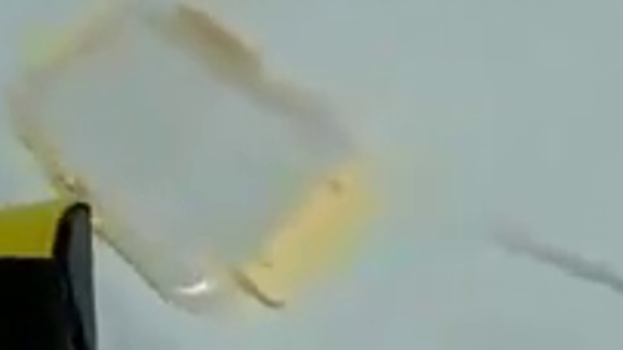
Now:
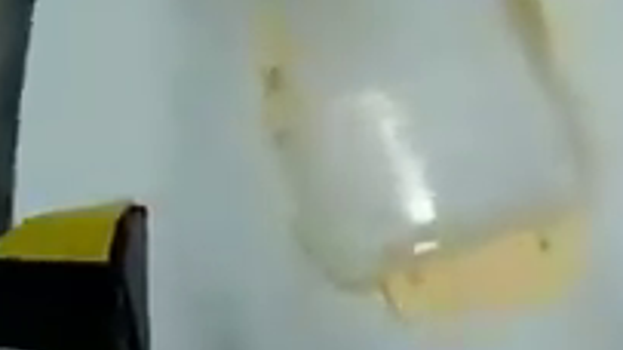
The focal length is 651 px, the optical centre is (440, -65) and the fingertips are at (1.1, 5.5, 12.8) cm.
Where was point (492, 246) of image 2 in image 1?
[307, 208]
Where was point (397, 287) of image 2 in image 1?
[255, 275]
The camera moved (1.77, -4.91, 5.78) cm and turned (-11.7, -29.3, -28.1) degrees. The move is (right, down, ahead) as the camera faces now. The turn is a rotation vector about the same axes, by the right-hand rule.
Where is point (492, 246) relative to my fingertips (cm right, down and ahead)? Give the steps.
Match in image 1: (307, 208)
Lens distortion: significant, but it mostly cancels in the depth
With the camera's turn undone = (307, 208) rotated by (11.7, 29.3, 28.1) degrees = (557, 54)
Parallax in y = 54 - 246 = -192 px
Pixels from centre = 54 - (-65) = 119 px
Depth = (focal length · move down - pixels from centre · move ahead) / parallax = (651 · (-4.91) - 119 · 5.78) / (-192) = (-3196.41 - 687.82) / (-192) = -3884.23 / (-192) = 20.2 cm
Right of the camera ≈ 1.8 cm
Down from the camera ≈ 10.5 cm
Offset = (right, down, depth) - fingertips = (1.8, 10.5, 20.2) - (1.1, 5.5, 12.8) = (0.7, 5.0, 7.4) cm
Is that point where the fingertips would close? no
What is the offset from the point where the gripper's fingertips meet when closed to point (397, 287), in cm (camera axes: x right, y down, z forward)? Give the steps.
Match in image 1: (255, 275)
Lens distortion: significant, but it mostly cancels in the depth
With the camera's turn undone = (255, 275) rotated by (11.7, 29.3, 28.1) degrees = (492, 75)
Parallax in y = 75 - 287 = -212 px
Pixels from centre = 75 - (-65) = 140 px
Depth = (focal length · move down - pixels from centre · move ahead) / parallax = (651 · (-4.91) - 140 · 5.78) / (-212) = (-3196.41 - 809.2) / (-212) = -4005.61 / (-212) = 18.9 cm
Right of the camera ≈ -1.4 cm
Down from the camera ≈ 11.4 cm
Offset = (right, down, depth) - fingertips = (-1.4, 11.4, 18.9) - (1.1, 5.5, 12.8) = (-2.5, 5.9, 6.1) cm
Is that point where the fingertips would close? no
